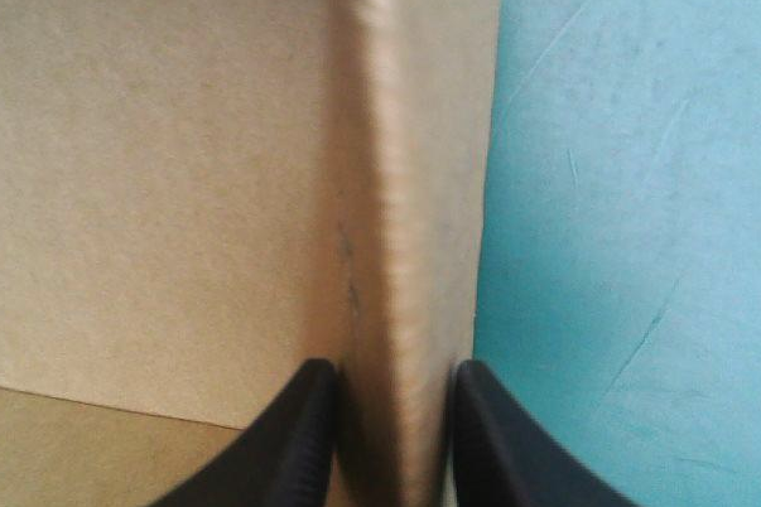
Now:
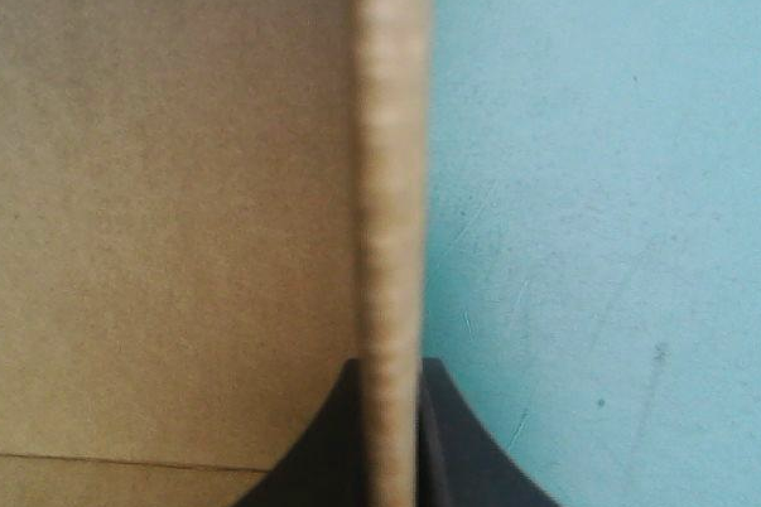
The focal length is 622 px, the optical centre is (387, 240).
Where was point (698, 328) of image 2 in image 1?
out of view
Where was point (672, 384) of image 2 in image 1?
out of view
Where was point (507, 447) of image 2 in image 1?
[624, 365]
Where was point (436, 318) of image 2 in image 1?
[520, 163]
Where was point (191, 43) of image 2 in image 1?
out of view
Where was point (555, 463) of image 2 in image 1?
[700, 394]
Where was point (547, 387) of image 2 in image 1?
[699, 279]
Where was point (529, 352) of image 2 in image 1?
[675, 222]
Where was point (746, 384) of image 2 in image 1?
out of view
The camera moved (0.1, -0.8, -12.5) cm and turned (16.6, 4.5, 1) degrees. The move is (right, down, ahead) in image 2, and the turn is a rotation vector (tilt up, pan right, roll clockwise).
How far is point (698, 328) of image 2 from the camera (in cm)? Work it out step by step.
In image 1: out of view, so can't triangulate
Estimated depth ~ 31.1 cm
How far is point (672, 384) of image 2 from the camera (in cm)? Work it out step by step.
In image 1: out of view, so can't triangulate
Estimated depth ~ 30.7 cm
